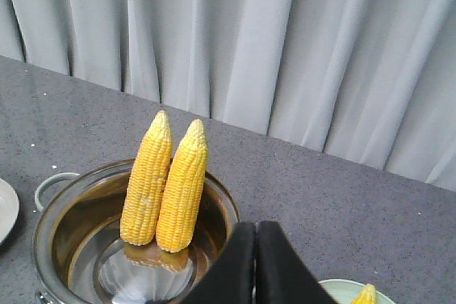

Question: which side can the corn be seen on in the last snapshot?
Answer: left

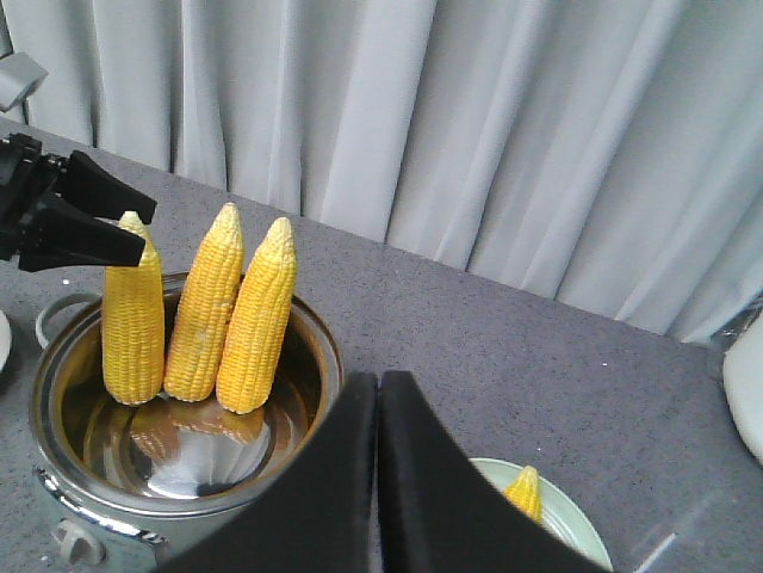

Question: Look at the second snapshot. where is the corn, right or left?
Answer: left

